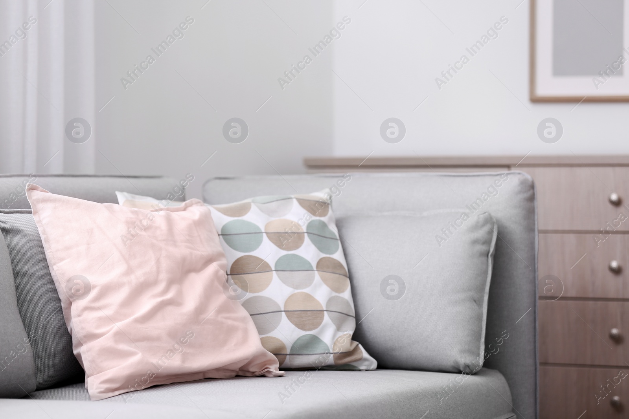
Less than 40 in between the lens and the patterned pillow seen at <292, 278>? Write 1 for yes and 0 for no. 0
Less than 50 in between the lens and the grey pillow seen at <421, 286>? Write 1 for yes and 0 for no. 0
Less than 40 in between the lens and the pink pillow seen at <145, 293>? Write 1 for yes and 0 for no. 0
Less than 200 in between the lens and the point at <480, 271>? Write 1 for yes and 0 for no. 1
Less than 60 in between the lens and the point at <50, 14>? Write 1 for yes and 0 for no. 0
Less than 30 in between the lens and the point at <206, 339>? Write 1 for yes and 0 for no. 0
